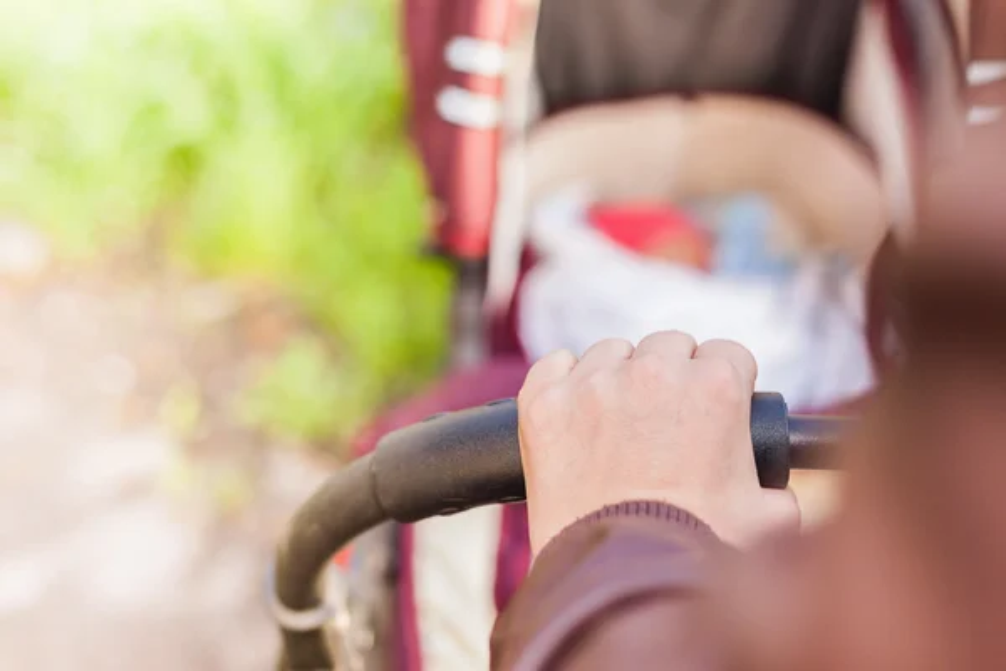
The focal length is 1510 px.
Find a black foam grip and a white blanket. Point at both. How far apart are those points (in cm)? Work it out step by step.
Black foam grip: pixel (493, 460), depth ≈ 54.3 cm
White blanket: pixel (694, 304), depth ≈ 110.1 cm
Difference across the image ≈ 15.8 cm
Depth difference = 110.1 − 54.3 = 55.8 cm
Distance = √(difference across the image² + depth difference²) = √(15.8² + 55.8²) = 58.0 cm
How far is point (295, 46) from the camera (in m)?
1.478
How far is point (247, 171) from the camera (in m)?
1.407
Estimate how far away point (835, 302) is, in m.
1.126
